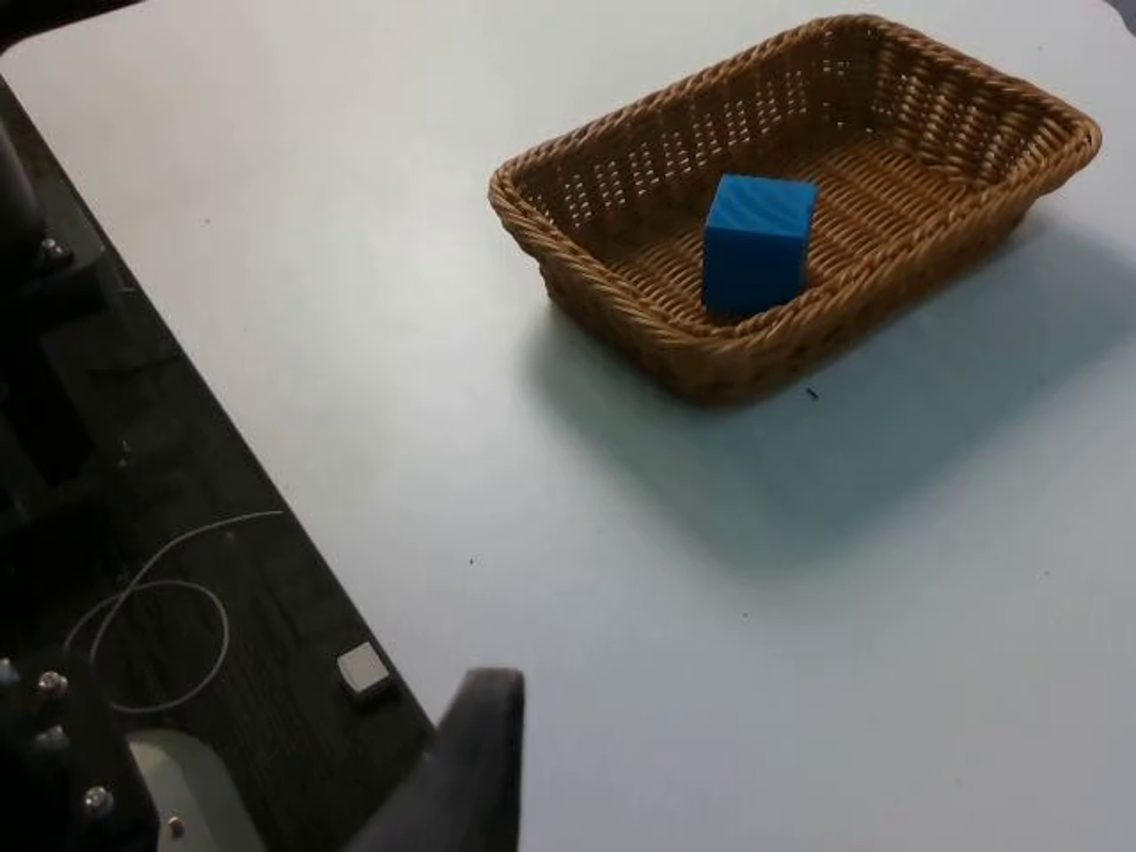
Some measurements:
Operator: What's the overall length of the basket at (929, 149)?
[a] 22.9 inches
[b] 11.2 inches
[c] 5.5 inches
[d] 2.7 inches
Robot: [b]
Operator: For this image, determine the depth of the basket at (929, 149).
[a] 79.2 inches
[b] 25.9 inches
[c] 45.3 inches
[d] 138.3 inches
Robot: [b]
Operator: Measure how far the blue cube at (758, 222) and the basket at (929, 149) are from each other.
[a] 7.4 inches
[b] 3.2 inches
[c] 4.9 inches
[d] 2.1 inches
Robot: [a]
